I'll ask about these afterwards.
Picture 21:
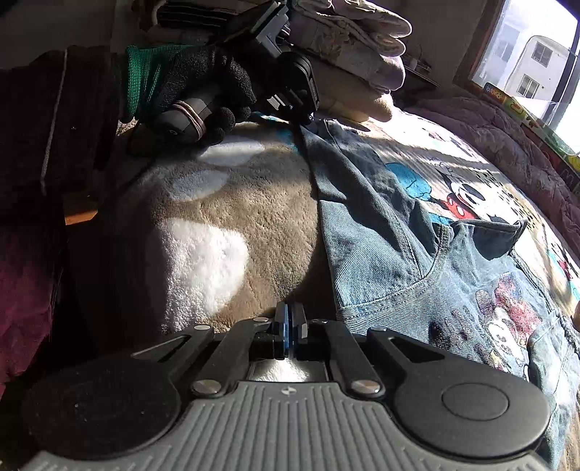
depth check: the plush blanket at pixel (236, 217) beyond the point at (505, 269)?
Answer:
No
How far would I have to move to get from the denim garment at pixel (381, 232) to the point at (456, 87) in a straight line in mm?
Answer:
1870
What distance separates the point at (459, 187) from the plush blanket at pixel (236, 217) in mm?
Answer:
456
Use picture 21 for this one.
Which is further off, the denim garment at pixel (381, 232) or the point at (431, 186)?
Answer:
point at (431, 186)
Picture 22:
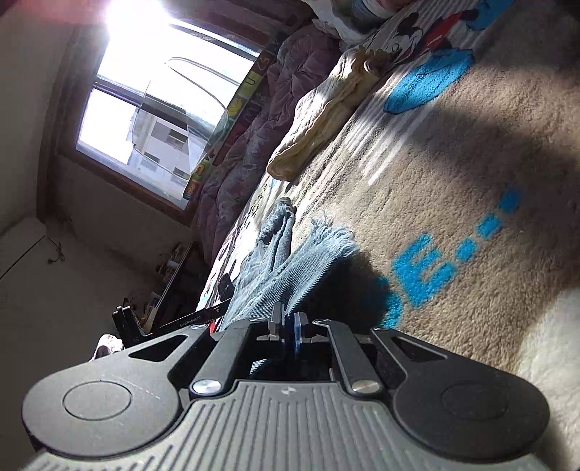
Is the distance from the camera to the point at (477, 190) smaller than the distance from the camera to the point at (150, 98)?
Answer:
Yes
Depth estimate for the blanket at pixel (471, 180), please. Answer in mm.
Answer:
92
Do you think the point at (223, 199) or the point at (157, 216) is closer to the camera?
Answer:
point at (223, 199)
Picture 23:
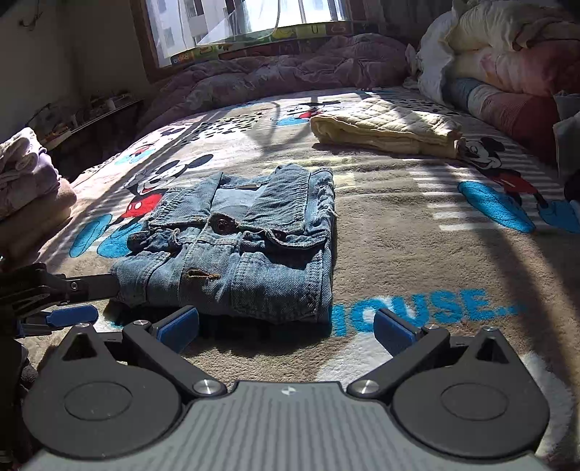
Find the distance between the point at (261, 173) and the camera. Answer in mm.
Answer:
409
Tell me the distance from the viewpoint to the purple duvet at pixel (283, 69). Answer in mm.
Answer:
1227
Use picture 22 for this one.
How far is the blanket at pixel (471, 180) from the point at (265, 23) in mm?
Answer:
1759
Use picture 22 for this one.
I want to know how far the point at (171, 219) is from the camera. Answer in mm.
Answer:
2019
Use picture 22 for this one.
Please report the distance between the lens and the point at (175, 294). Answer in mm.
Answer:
2086
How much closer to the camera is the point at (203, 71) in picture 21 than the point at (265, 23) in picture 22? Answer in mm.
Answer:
1041
